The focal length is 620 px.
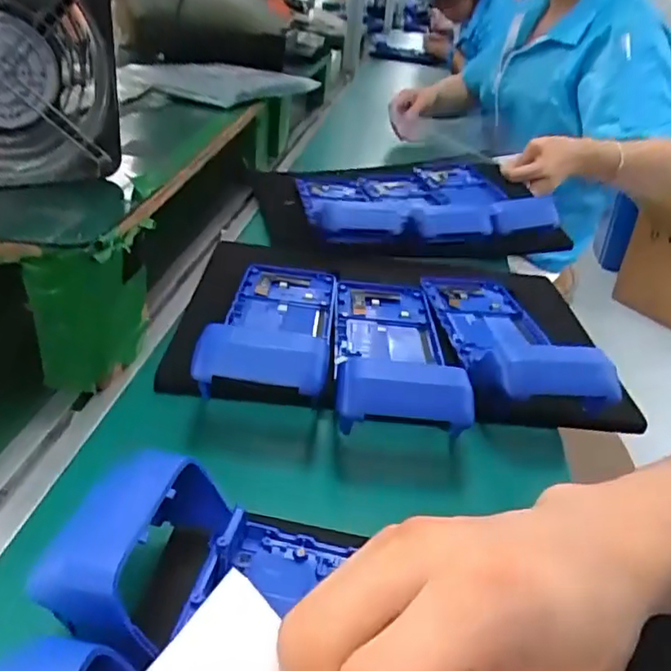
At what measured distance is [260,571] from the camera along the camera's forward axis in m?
0.29

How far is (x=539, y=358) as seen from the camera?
0.39 metres

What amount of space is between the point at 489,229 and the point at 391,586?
53.5cm

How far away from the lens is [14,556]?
323 mm

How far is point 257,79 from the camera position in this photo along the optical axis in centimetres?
83.5

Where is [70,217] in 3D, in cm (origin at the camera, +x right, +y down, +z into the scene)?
(-17.3, -7.7, 40.4)

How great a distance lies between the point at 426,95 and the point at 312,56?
0.743 feet

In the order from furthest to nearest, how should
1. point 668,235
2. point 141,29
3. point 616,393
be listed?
point 668,235, point 141,29, point 616,393

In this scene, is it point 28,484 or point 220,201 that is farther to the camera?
point 220,201

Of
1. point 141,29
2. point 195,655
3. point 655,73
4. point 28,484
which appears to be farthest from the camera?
point 141,29

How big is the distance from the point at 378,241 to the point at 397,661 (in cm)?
52.8

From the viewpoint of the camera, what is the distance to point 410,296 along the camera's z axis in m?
0.55

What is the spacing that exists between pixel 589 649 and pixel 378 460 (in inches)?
8.42

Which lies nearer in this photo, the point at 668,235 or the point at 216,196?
the point at 216,196

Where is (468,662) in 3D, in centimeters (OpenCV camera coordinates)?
(3.3, 8.1, 15.4)

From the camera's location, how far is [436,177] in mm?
823

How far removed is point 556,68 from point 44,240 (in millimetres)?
903

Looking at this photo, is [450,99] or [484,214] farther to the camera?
[450,99]

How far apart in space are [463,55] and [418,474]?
2.21m

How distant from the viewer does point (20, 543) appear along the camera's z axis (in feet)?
1.07

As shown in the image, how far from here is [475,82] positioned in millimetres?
1344

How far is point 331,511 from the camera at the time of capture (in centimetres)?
36.5

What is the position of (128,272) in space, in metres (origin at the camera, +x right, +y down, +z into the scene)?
(-0.142, -0.043, 0.423)
